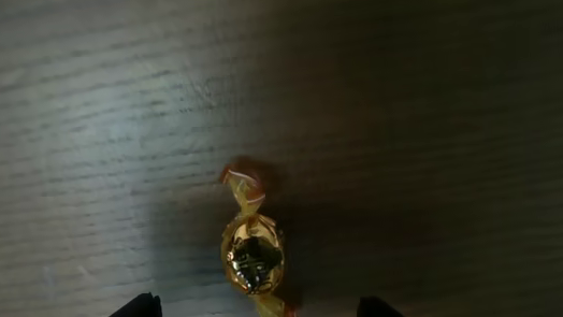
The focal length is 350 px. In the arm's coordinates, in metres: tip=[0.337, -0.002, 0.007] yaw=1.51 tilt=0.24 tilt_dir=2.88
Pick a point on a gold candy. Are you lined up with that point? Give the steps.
Gold candy: at (256, 256)
Where the gripper would land: (264, 289)
Error right in the image: about -0.002 m
Error up in the image: about 0.011 m
Image right, in the arm's axes = (cos(yaw), sin(yaw)) = (cos(1.51), sin(1.51)) = (0.061, 0.998)
Image up, in the arm's axes = (-sin(yaw), cos(yaw)) = (-0.998, 0.061)
Move = error right * image right + error up * image up = -0.002 * (0.061, 0.998) + 0.011 * (-0.998, 0.061) = (-0.011, -0.001) m
Goal = tip + move = (0.337, -0.002) + (-0.011, -0.001) = (0.326, -0.003) m
Length of the move = sqrt((-0.011)^2 + (-0.001)^2) = 0.011 m
Lined up (within 0.02 m)? 0.011 < 0.02, so yes
